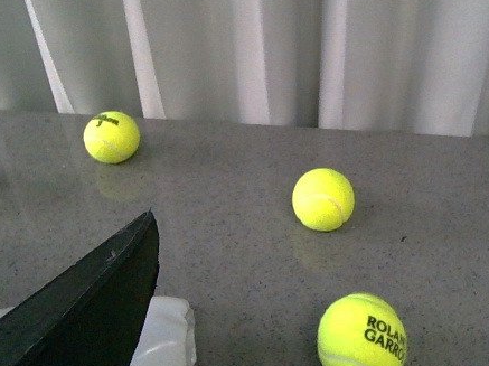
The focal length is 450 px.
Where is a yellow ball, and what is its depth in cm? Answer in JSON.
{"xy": [360, 334], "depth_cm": 32.1}
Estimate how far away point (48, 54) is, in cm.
65.5
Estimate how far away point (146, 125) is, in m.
0.70
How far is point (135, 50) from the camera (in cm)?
65.1
